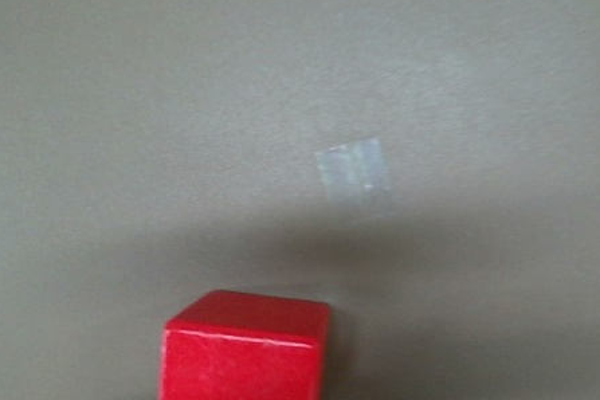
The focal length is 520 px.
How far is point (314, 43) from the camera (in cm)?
19.1
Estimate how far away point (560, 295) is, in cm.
20.5
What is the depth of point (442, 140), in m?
0.196
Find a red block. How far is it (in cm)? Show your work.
Pixel: (240, 353)
Edges: (162, 374), (318, 393)
Apparent size = √((318 - 162)² + (393 - 374)²) = 157 px
True size ≈ 4.7 cm
Distance = focal length × true size / apparent size = 520 × 4.7 / 157 = 15.6 cm
